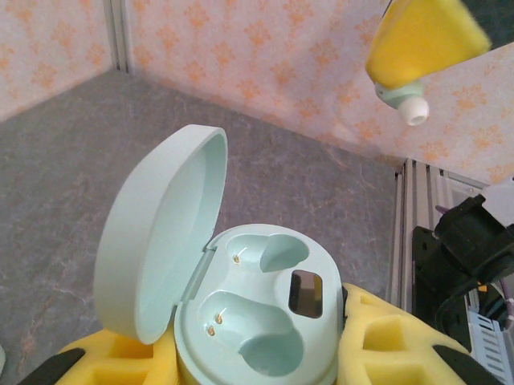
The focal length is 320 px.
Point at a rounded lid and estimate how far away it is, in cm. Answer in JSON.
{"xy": [140, 218], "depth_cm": 5.1}
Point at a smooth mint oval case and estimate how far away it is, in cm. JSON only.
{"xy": [250, 297], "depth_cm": 7.8}
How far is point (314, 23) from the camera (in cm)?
60.1
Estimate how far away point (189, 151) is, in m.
0.066
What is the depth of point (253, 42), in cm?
66.4
